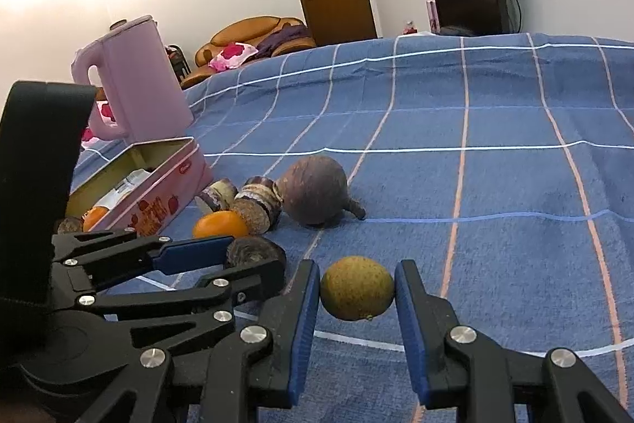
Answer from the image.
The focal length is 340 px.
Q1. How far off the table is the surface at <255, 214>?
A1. 0.016m

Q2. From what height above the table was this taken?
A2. 0.144m

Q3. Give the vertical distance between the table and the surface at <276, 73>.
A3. 0.044m

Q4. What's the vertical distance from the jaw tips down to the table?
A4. 0.045m

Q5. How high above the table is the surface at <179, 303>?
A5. 0.060m

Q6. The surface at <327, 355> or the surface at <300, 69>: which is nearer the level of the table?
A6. The surface at <327, 355>

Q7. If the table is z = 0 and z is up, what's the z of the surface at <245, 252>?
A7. 0.025m

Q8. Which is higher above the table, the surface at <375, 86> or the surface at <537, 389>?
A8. The surface at <537, 389>

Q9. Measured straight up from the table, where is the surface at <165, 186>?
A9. 0.028m

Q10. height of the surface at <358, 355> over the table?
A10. 0.000m

